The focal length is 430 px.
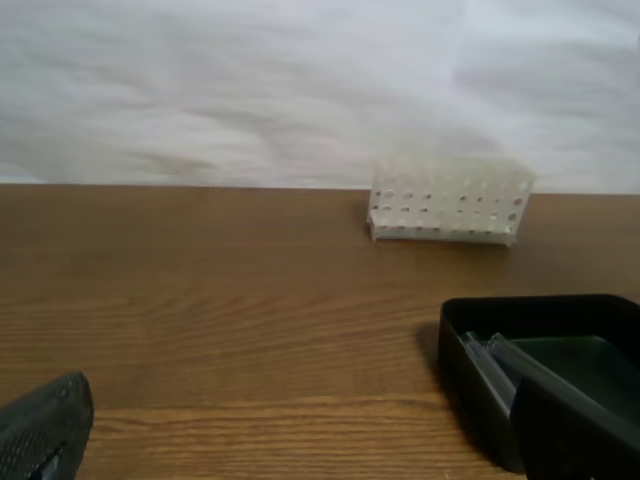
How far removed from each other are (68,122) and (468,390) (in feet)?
1.857

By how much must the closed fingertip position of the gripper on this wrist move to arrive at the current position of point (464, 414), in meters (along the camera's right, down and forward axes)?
(0.110, 0.091, 0.222)

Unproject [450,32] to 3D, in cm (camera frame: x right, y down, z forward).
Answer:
(16.9, -27.1, 57.0)

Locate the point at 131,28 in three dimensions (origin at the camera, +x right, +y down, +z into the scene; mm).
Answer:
(-229, -257, 512)

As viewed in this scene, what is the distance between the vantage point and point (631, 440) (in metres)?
0.070

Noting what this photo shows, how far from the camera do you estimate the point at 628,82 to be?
0.640 m

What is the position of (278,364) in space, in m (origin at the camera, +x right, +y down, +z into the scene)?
(-0.034, 0.099, 0.342)

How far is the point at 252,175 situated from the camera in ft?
2.059

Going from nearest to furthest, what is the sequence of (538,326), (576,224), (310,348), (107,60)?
(310,348) → (538,326) → (107,60) → (576,224)

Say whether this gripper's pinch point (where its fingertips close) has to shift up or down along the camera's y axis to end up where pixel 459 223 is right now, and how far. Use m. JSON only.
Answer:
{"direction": "up", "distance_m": 0.056}

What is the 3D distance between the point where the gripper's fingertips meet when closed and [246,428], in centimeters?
21.9

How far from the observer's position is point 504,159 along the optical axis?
671 millimetres

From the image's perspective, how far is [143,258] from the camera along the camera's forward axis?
1.489 feet

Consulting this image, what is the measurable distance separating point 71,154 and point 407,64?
0.472 meters

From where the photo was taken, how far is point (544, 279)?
0.491m

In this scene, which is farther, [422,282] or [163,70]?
[163,70]

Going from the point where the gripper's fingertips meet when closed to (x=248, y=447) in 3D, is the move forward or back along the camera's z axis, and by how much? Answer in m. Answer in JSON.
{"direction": "forward", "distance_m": 0.182}

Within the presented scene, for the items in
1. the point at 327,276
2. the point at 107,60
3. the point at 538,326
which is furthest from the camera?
the point at 107,60

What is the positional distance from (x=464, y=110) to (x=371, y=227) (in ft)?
0.786

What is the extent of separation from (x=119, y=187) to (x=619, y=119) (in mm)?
747

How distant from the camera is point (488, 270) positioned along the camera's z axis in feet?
1.632

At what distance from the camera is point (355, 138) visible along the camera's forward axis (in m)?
0.620

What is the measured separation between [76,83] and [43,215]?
0.568 ft

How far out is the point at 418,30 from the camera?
1.844ft

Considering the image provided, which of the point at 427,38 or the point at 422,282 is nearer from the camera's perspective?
the point at 422,282

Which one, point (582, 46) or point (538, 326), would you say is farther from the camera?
point (582, 46)

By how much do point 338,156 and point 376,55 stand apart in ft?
0.473
